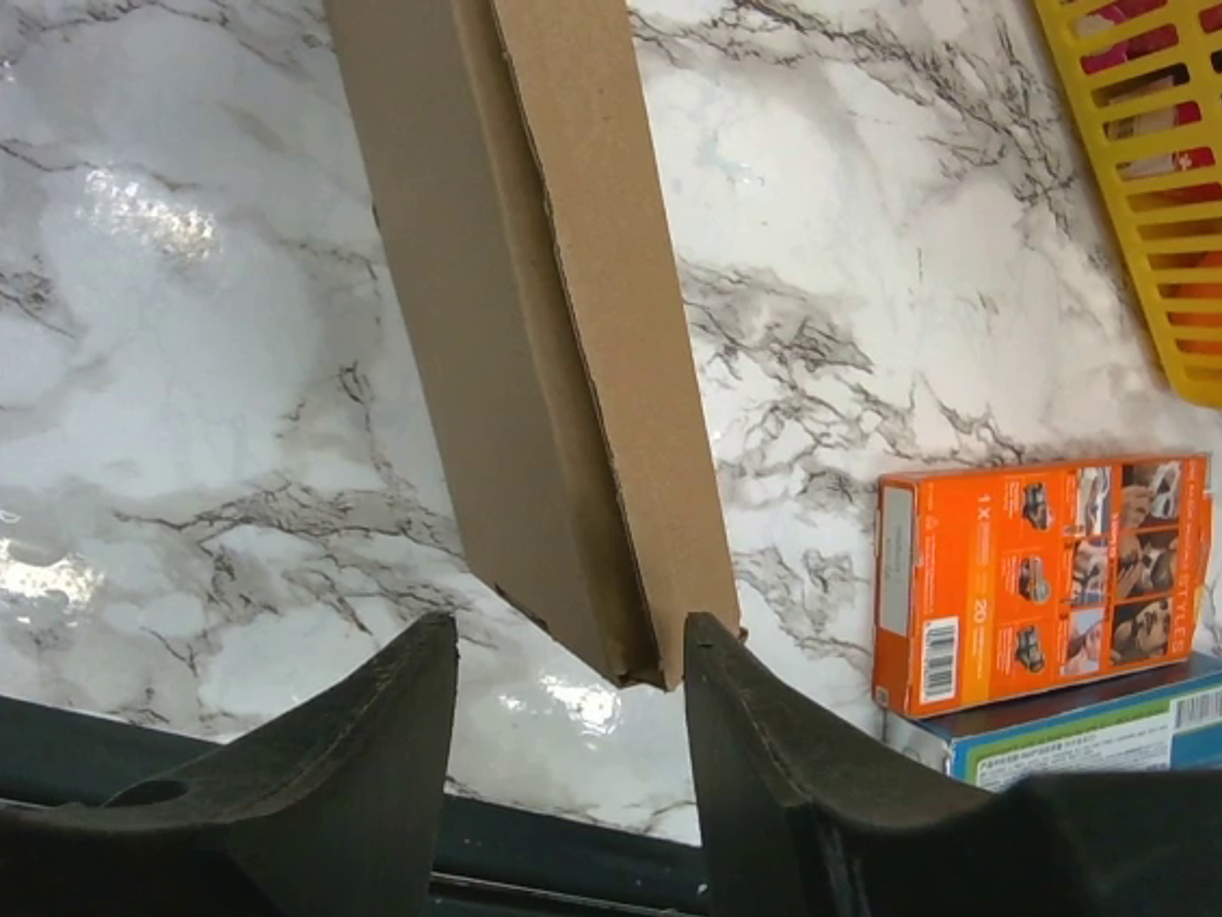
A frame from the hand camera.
The orange printed snack box is roughly 10.1 cm across.
